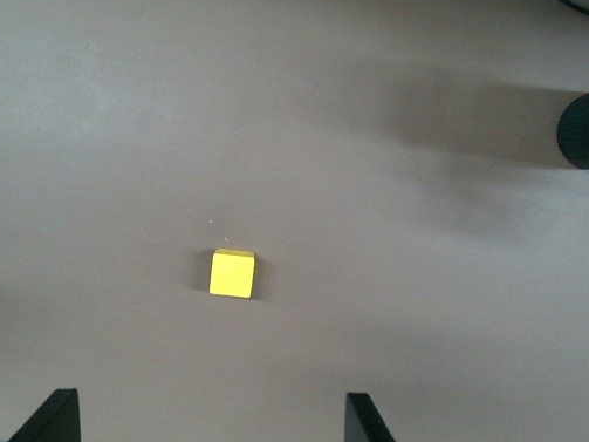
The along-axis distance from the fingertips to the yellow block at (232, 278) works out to 0.370 m.
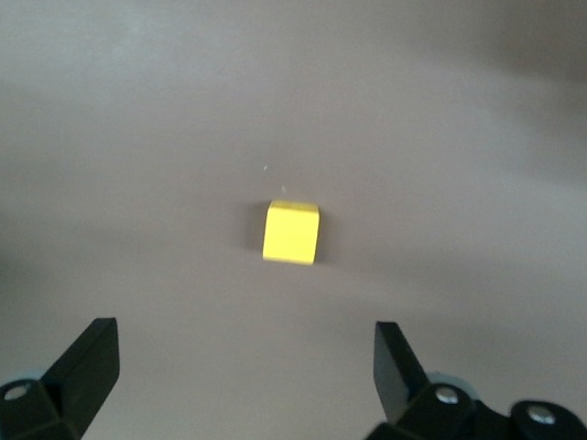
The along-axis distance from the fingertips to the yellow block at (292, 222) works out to 0.248 m.
